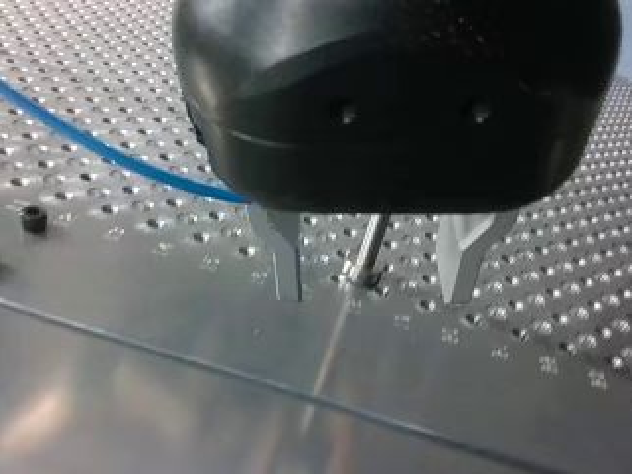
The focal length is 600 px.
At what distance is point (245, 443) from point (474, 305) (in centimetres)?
12.8

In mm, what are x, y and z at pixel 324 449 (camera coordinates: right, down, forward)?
(3, 62, 175)

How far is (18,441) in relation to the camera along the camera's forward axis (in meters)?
0.156

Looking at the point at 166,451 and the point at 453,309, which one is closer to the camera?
the point at 166,451

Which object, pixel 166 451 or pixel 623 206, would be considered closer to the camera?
pixel 166 451

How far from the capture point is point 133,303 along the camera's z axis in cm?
21.0

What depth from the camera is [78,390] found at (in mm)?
174

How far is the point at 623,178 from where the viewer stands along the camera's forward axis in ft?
1.473

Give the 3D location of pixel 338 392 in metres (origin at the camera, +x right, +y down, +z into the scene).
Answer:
(0.007, 0.051, 0.196)

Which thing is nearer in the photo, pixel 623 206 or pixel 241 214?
pixel 241 214

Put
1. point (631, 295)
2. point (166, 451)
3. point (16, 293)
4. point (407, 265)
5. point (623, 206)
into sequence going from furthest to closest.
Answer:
1. point (623, 206)
2. point (631, 295)
3. point (407, 265)
4. point (16, 293)
5. point (166, 451)

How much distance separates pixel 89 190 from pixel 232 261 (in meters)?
0.075

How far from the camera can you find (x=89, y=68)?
1.262 feet

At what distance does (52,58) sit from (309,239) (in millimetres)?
226

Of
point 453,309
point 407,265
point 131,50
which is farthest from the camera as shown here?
point 131,50

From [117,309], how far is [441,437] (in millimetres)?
116

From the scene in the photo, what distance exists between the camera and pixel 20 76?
1.142ft

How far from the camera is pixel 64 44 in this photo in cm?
40.8

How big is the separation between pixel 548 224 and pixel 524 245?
0.042 m

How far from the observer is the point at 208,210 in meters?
0.274

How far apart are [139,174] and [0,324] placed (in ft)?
0.372

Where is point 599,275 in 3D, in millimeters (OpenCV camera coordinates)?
(147, 20, 310)

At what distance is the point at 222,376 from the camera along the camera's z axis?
0.191m
